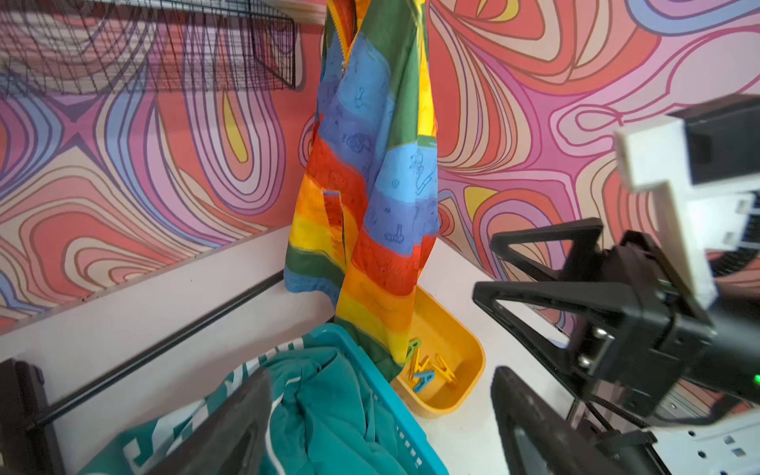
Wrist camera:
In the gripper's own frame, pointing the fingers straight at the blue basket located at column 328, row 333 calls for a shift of 0.08 m left and 0.23 m down.
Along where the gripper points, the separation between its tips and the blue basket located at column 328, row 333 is 0.24 m.
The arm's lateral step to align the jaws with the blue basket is 0.08 m left.
